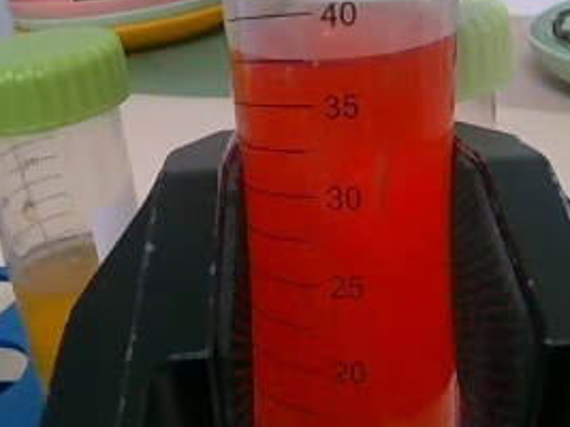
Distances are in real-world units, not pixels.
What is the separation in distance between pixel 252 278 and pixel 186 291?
0.083 feet

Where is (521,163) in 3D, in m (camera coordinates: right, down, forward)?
(0.024, -0.005, 0.087)

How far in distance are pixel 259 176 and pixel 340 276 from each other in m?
0.013

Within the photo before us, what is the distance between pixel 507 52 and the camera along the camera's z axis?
0.443ft

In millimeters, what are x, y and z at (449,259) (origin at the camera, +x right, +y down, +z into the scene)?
(18, 5, 94)

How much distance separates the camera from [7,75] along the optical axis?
139 mm

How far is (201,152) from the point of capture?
94 millimetres

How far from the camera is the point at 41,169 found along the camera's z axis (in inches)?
5.78

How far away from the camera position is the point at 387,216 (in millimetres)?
86

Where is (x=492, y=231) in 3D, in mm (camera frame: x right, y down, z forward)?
(19, 2, 79)

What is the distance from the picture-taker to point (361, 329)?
90 millimetres

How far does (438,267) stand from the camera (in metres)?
0.092

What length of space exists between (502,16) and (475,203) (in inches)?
2.33

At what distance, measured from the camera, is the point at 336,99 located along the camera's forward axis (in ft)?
0.269

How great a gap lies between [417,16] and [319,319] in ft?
0.108

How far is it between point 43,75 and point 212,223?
7.5cm

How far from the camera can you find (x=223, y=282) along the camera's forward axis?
71 millimetres
